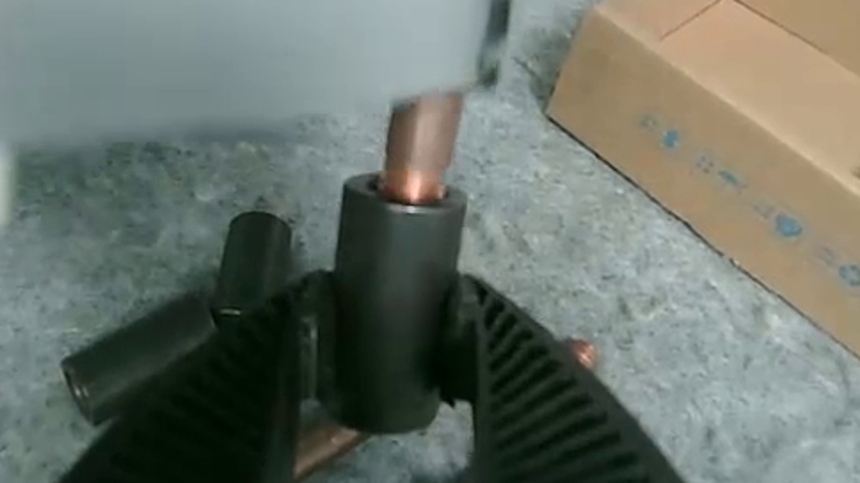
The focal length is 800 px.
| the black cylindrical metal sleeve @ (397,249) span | 3.5 cm |
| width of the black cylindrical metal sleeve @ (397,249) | 1.7 cm |
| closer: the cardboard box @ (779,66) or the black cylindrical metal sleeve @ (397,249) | the black cylindrical metal sleeve |
